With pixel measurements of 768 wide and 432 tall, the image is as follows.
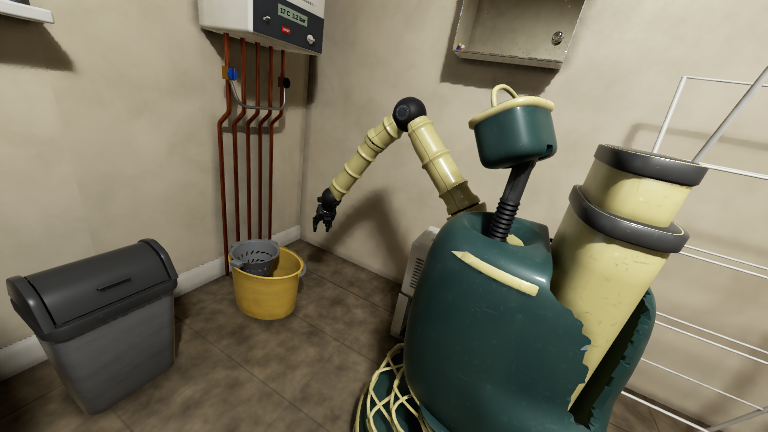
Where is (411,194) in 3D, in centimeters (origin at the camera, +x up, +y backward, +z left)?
(12.2, -160.3, -15.7)

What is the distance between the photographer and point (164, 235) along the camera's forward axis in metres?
1.26

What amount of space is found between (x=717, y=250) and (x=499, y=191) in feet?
2.67

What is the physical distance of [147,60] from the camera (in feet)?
3.33

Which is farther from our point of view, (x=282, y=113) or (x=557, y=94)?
(x=282, y=113)

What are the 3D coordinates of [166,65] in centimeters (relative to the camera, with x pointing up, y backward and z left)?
(57.1, -106.9, 82.5)

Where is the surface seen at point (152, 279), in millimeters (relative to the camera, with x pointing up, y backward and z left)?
(-204, -903, 742)

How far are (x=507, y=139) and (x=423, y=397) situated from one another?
0.62m

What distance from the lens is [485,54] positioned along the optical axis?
1142mm

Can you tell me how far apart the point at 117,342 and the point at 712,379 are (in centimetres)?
225.5

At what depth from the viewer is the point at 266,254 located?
1.47 meters

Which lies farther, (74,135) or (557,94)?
(557,94)

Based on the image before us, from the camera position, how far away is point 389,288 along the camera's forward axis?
1.75m

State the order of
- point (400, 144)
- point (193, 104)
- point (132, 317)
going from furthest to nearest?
point (400, 144)
point (193, 104)
point (132, 317)

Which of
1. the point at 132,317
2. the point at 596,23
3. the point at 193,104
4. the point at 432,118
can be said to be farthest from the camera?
the point at 432,118

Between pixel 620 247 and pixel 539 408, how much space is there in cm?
33.2

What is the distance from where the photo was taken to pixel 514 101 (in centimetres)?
51.2

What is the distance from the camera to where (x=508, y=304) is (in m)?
0.51

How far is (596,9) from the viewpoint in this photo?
105.2cm

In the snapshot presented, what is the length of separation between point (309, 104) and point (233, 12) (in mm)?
743

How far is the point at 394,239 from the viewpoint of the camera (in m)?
1.74

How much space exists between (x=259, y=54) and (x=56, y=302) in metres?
1.13

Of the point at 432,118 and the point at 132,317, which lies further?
the point at 432,118
